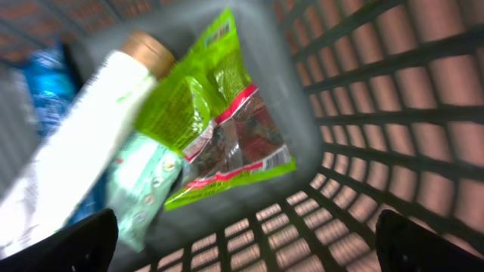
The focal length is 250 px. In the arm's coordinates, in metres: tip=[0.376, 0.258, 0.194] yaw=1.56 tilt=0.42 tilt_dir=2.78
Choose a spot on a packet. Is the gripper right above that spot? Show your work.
Packet: at (204, 115)
Where the gripper would land: (219, 163)
Gap right in the image ≈ -0.013 m
Gap up in the image ≈ 0.044 m
Image right, in the arm's axes = (cos(yaw), sin(yaw)) = (cos(1.56), sin(1.56)) = (0.011, 1.000)
Image up, in the arm's axes = (-sin(yaw), cos(yaw)) = (-1.000, 0.011)
Move = gap right · image right + gap up · image up = -0.013 · (0.011, 1.000) + 0.044 · (-1.000, 0.011) = (-0.044, -0.013) m
Target = tip + move = (0.376, 0.258) + (-0.044, -0.013) = (0.332, 0.245) m
Length of the move = √((-0.044)² + (-0.013)²) = 0.046 m
Lined up (within 0.02 m)? 0.046 ≥ 0.02, so no
